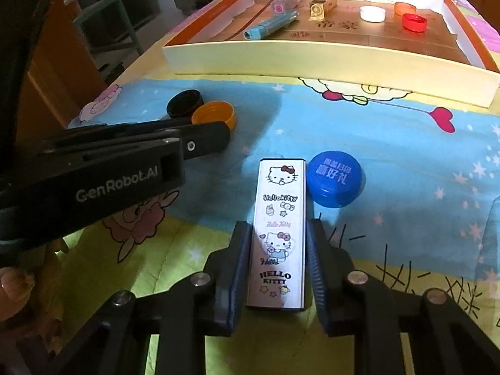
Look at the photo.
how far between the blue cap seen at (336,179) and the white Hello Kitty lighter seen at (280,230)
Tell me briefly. Estimated: 1.5 inches.
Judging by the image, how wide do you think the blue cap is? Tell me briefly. Approximately 1.2 inches.
